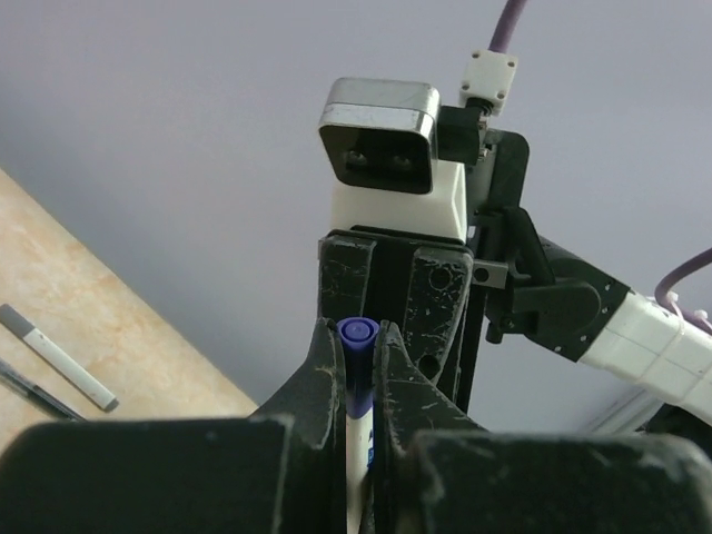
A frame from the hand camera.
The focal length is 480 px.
The distance between the camera and the purple cap at (358, 362) comes out to 11 cm.
The picture puts the point at (132, 90) at a depth of 60 cm.
From where the picture was taken, the point at (513, 258) is about 28 cm away.
Between the point at (176, 66) and the point at (446, 323), the one closer to the camera is the point at (446, 323).
Measured point to point, the point at (132, 90) and the point at (323, 161) are 25 cm apart.
Seen from the camera, the point at (294, 57) lies at a depth of 59 cm.
